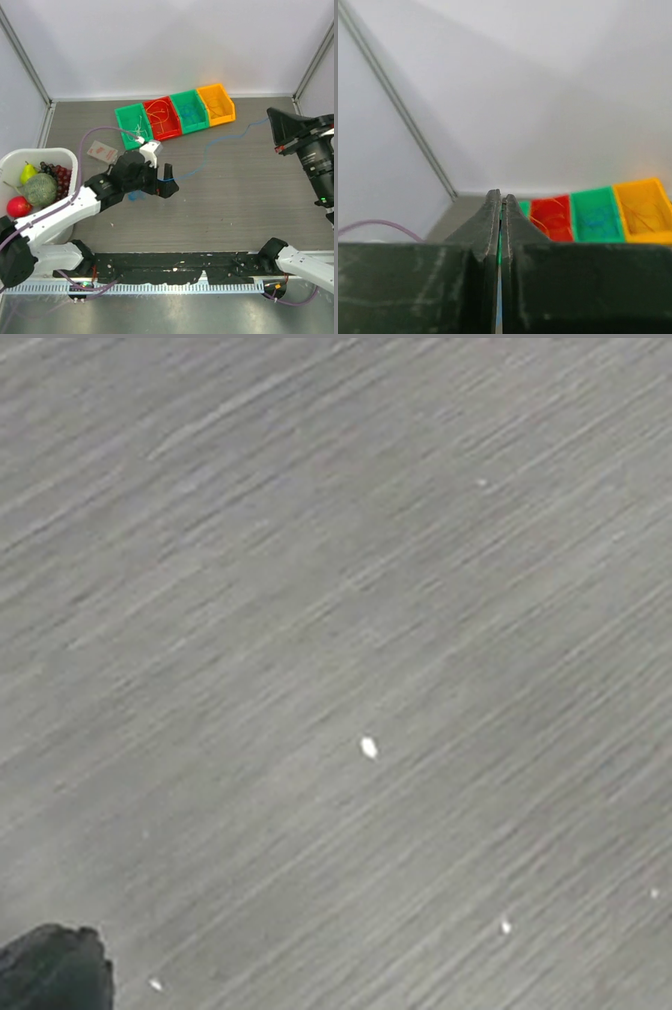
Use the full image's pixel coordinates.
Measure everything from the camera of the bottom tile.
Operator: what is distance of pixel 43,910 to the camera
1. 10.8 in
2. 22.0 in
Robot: 1
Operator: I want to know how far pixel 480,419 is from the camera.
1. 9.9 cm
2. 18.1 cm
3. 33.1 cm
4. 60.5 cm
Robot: 3
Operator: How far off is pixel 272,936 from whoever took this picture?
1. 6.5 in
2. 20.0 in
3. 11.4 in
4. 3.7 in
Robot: 3
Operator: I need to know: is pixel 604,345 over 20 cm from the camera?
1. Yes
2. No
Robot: 1
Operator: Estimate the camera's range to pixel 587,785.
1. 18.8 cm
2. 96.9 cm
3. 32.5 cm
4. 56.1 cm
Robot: 3
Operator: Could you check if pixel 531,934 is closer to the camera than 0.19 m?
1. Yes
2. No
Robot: 2
